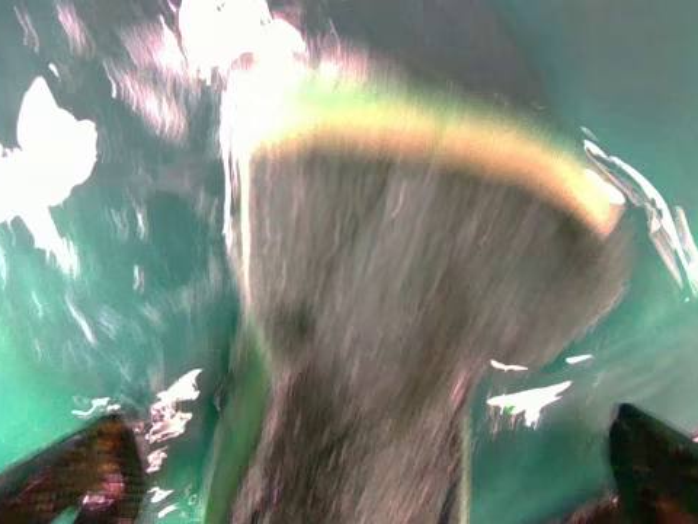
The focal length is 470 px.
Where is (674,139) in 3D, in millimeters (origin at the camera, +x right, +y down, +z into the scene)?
(59, -22, 81)

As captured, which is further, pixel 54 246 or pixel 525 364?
pixel 525 364

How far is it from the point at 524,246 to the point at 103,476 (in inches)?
3.36

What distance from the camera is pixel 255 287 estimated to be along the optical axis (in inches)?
3.25

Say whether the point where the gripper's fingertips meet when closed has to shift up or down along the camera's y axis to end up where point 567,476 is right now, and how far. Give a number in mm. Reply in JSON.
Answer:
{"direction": "down", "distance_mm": 21}

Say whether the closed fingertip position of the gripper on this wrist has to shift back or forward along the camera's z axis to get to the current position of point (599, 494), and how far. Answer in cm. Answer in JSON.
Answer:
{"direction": "forward", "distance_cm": 2.5}

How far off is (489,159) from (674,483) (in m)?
0.060

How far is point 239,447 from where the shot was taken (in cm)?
9.4

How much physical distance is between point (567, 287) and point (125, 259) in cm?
8.1

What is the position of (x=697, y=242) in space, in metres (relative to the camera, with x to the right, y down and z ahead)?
(0.071, -0.004, 0.091)

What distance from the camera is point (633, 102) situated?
78 millimetres

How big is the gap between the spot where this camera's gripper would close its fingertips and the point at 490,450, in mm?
34

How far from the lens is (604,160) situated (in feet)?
0.268

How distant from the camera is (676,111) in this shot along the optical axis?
7.9cm

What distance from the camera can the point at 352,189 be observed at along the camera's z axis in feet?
0.251

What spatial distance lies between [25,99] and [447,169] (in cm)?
6.2

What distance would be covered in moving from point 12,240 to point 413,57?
0.069 metres

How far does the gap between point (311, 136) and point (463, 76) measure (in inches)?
1.01

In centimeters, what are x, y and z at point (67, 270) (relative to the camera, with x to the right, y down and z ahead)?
(-4.6, 0.1, 8.0)

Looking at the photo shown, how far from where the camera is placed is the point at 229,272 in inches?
3.26

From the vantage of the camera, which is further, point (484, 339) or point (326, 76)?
point (484, 339)

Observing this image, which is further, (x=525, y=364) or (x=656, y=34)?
(x=525, y=364)

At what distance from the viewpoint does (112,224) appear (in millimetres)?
77

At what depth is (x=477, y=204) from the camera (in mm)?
80

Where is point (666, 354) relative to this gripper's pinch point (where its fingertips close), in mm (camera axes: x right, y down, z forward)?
(68, -13, 8)
